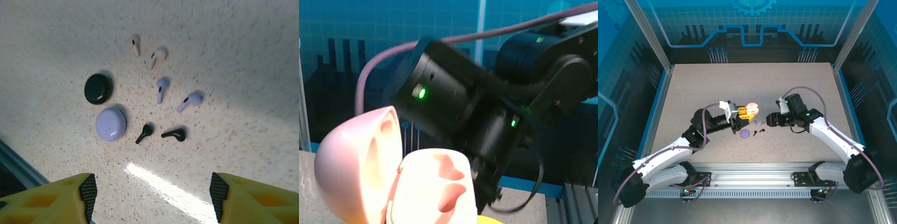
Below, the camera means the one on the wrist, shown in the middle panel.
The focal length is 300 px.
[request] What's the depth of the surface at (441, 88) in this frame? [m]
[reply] 0.229
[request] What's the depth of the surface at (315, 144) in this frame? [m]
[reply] 0.877
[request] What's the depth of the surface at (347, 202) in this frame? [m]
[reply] 0.061
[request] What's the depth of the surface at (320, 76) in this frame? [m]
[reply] 0.804
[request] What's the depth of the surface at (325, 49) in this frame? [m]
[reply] 0.775
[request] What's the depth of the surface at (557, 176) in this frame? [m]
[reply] 0.724
